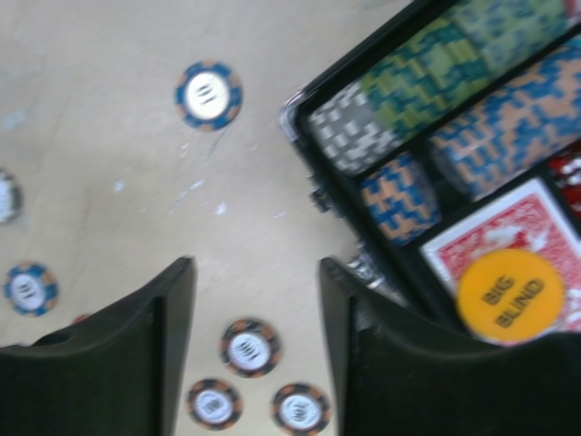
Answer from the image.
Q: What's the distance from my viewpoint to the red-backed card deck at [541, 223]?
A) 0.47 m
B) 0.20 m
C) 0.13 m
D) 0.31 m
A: B) 0.20 m
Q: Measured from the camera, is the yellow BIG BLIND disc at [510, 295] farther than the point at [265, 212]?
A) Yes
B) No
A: B) No
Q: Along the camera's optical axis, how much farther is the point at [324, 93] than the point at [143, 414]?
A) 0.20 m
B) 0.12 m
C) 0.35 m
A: B) 0.12 m
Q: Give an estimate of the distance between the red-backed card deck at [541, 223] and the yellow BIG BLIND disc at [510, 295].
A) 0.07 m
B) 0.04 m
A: B) 0.04 m
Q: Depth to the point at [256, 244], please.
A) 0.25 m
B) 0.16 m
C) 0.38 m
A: A) 0.25 m
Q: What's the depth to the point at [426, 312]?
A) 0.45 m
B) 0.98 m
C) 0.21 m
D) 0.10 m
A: C) 0.21 m
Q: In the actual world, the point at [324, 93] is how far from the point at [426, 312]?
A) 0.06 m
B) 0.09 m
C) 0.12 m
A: C) 0.12 m
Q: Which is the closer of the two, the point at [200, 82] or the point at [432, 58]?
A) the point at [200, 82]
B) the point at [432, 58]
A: B) the point at [432, 58]
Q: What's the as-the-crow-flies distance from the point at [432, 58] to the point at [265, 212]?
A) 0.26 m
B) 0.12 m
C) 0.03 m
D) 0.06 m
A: B) 0.12 m
